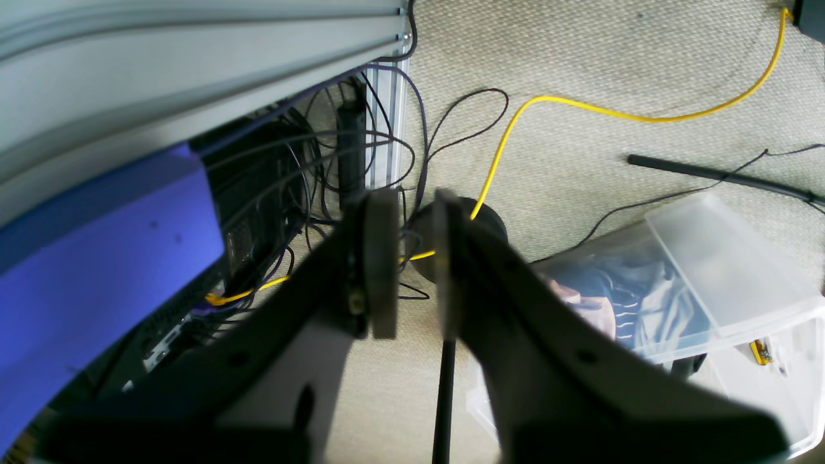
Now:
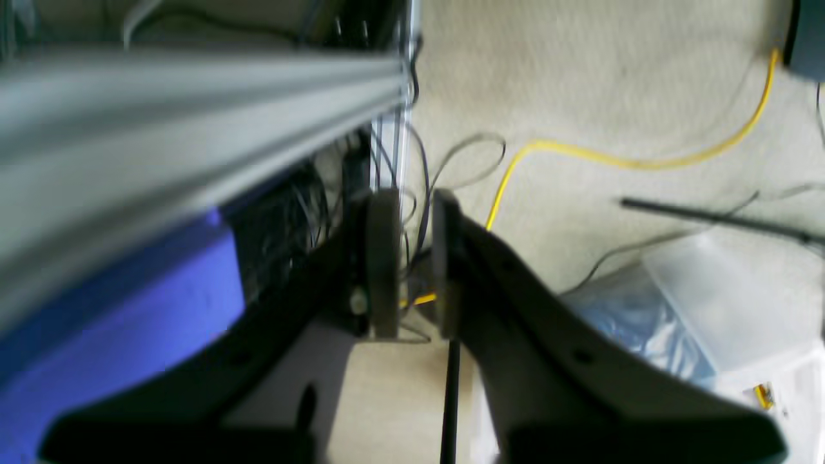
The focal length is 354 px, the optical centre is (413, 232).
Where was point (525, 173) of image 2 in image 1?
[528, 128]
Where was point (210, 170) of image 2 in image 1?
[186, 104]
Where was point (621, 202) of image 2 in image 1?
[627, 158]
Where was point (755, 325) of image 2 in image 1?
[755, 282]
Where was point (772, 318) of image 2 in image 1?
[772, 275]
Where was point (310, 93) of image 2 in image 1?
[297, 27]
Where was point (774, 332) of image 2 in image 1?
[773, 289]
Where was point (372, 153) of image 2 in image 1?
[368, 107]
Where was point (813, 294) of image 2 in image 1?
[814, 253]
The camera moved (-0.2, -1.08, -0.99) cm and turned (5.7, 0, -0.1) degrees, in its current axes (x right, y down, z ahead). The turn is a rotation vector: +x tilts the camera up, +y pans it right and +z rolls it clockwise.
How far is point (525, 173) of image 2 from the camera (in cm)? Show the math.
Match in image 1: (528, 128)
Lens distortion: small
With the camera's turn undone = (528, 128) rotated by (-5.7, 0, 0.1) degrees = (525, 165)
Shift in y = 165 - 173 = -8 px, too small to triangulate
Depth by eye ~ 60.1 cm
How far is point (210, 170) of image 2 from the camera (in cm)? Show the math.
Match in image 1: (186, 104)
Lens distortion: small
With the camera's turn undone = (186, 104) rotated by (-5.7, 0, 0.1) degrees = (193, 142)
Shift in y = 142 - 170 = -28 px
Pixels from centre = 142 - 232 = -90 px
Depth = (focal length * move down - pixels from centre * move ahead) / shift = (354 * (-1.08) - (-90) * (-0.99)) / (-28) = (-382.32 - 89.1) / (-28) = -471.42 / (-28) = 16.8 cm
